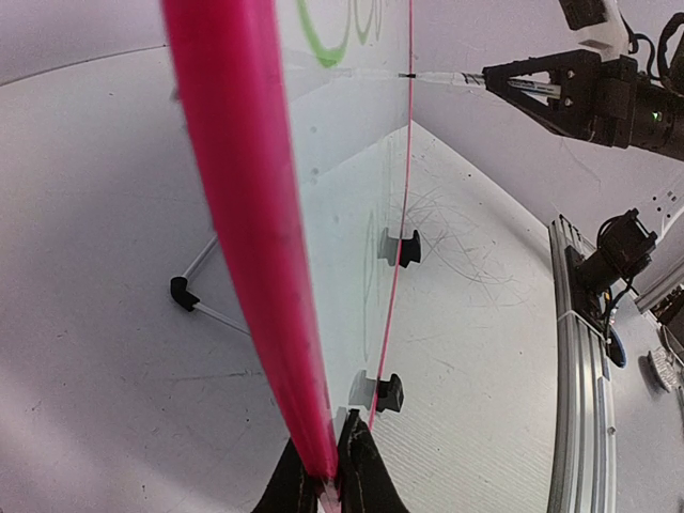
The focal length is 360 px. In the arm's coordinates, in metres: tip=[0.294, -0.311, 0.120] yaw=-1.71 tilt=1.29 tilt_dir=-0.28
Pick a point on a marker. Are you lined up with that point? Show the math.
Marker: at (448, 78)
Where the gripper would land, going straight down: (246, 487)
Error right in the picture ≈ 0.069 m
Error up in the picture ≈ 0.235 m
Picture right, in the arm's axes = (cos(yaw), sin(yaw)) = (cos(-1.71), sin(-1.71)) = (-0.139, -0.990)
Picture up, in the arm's axes = (-sin(yaw), cos(yaw)) = (0.990, -0.139)
Move = error right · picture right + error up · picture up = 0.069 · (-0.139, -0.990) + 0.235 · (0.990, -0.139) = (0.223, -0.101) m
New position = tip + move = (0.294, -0.311) + (0.223, -0.101) = (0.517, -0.412) m
Distance to move = √(0.223² + (-0.101)²) = 0.245 m
Lined up (within 0.02 m)? 0.245 ≥ 0.02, so no
